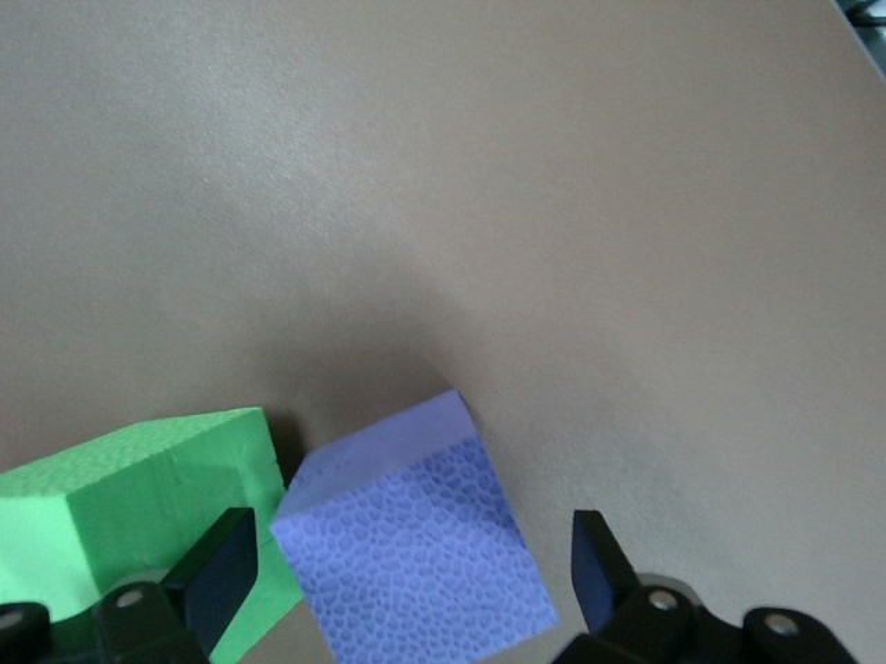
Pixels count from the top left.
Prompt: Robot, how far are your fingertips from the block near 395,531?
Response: The block near 395,531 is 26 mm away.

